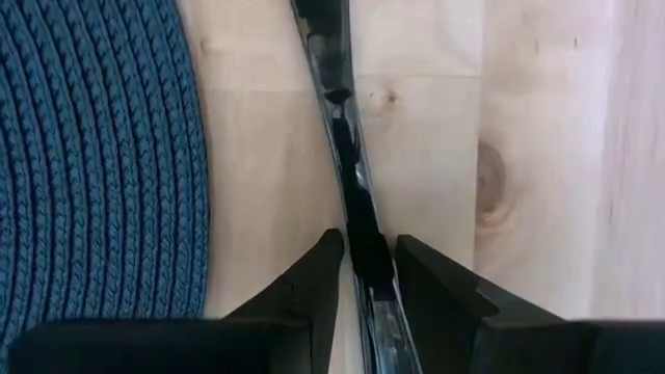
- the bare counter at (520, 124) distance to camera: 9.9 cm
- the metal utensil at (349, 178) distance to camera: 9.7 cm
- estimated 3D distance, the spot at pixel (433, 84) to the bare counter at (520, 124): 2.9 cm
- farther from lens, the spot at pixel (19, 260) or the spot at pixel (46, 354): The spot at pixel (19, 260)
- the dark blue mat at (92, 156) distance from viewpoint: 8.8 cm
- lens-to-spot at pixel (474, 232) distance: 10.4 cm
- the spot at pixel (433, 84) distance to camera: 9.5 cm
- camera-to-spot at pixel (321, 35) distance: 9.0 cm
